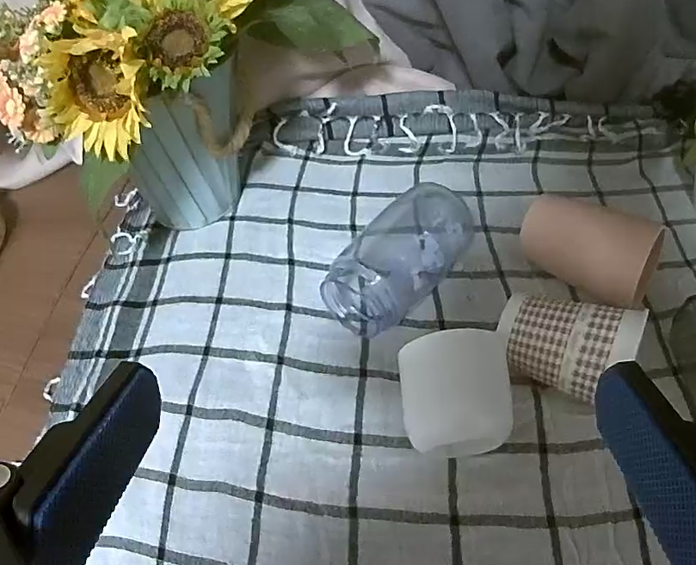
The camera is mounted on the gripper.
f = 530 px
I'd like to know which is nearer the camera: the surface at (59, 372) or the checked paper cup at (574, 344). Reply in plain English.
Looks like the checked paper cup at (574, 344).

The checked cloth at (350, 561) is how far from the camera? Reply in plain English.
Somewhere near 27.9 cm.

Measure the straight-line distance from the frosted white cup at (455, 402) to the tan cup at (591, 248). Reply in plain English.
I get 16.4 cm.

